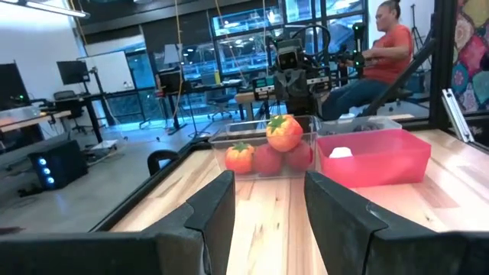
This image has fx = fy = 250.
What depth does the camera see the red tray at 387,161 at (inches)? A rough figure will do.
17 in
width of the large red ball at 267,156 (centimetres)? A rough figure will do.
6 cm
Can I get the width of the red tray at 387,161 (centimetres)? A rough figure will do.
18 cm
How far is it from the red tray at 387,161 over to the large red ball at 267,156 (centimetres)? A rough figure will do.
22 cm
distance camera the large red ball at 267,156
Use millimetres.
525 mm
